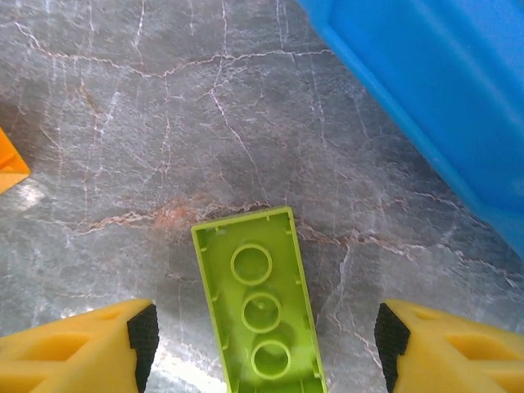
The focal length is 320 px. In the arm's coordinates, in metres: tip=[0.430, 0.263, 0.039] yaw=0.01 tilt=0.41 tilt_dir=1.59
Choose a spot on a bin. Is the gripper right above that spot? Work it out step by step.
Bin: pixel (426, 91)
Where the gripper would land: (266, 294)
Gap right in the image ≈ 0.035 m
Gap up in the image ≈ 0.059 m
Image right, in the arm's axes = (cos(yaw), sin(yaw)) = (cos(0.01), sin(0.01)) = (1.000, 0.010)
Image up, in the arm's axes = (-sin(yaw), cos(yaw)) = (-0.010, 1.000)
Move = gap right × image right + gap up × image up = 0.035 × (1.000, 0.010) + 0.059 × (-0.010, 1.000) = (0.034, 0.059) m
New position = tip + move = (0.430, 0.263) + (0.034, 0.059) = (0.464, 0.322) m
Length of the move = √(0.034² + 0.059²) = 0.068 m
Lined up (within 0.02 m)? 0.068 ≥ 0.02, so no
